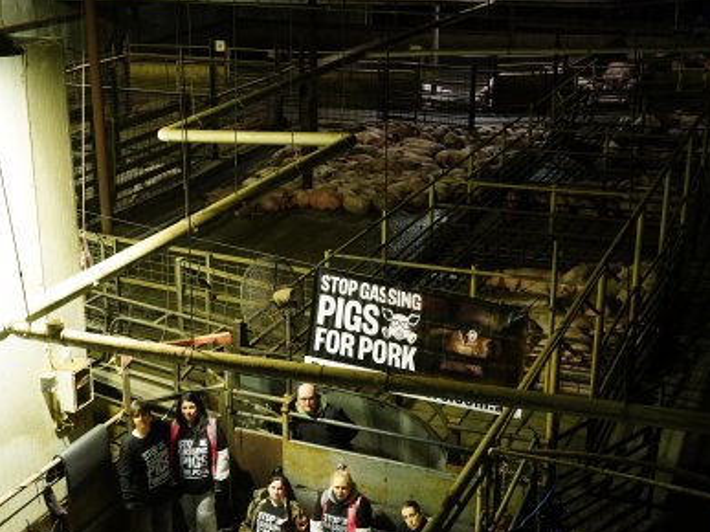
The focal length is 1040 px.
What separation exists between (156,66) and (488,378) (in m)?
27.9

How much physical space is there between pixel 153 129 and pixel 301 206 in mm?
5262

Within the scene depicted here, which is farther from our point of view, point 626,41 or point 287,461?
point 626,41

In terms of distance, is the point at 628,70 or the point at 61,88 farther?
the point at 628,70

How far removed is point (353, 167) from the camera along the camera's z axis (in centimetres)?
2436

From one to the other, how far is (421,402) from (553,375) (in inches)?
143

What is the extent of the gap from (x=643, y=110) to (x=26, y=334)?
15373 millimetres

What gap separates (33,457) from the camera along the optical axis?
40.3ft

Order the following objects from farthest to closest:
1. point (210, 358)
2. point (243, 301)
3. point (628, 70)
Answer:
1. point (628, 70)
2. point (243, 301)
3. point (210, 358)

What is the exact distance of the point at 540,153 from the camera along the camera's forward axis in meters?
18.9

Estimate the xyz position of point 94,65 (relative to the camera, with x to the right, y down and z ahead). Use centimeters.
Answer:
(-501, -387, 1972)

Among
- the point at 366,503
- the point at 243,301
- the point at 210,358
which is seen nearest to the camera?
the point at 210,358

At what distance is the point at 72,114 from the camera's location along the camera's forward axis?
2513 cm

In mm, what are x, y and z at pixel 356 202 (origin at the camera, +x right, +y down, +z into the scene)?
(32, -1334, 21904)

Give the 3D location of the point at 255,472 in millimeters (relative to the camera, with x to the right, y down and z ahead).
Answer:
(-1221, 2543, 12673)

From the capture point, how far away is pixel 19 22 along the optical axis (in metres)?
26.0

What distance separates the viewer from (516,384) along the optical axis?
822cm

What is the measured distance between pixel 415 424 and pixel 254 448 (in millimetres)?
2025

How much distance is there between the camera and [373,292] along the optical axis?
8.71 metres

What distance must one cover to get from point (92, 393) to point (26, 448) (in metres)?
1.11

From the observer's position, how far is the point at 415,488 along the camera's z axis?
37.7 feet

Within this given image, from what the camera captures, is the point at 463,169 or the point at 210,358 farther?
the point at 463,169

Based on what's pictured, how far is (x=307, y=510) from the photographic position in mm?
12346
